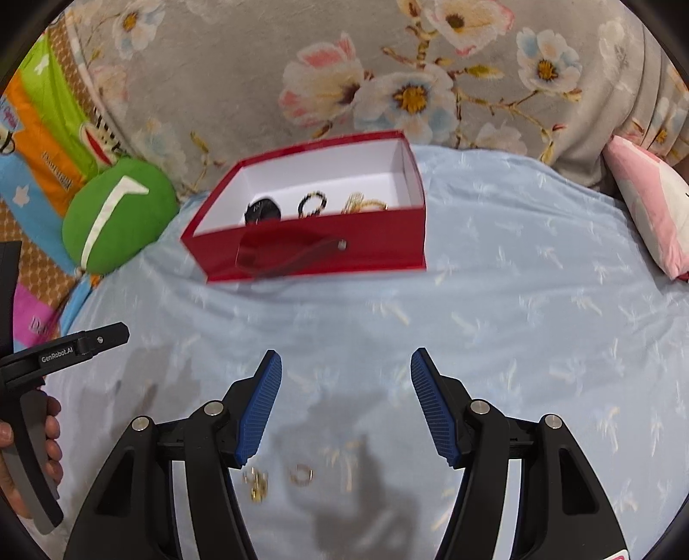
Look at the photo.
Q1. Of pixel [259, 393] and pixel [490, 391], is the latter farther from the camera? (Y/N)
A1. Y

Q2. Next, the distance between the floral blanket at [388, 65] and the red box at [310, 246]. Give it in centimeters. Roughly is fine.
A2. 38 centimetres

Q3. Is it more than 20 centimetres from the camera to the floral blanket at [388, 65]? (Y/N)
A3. Y

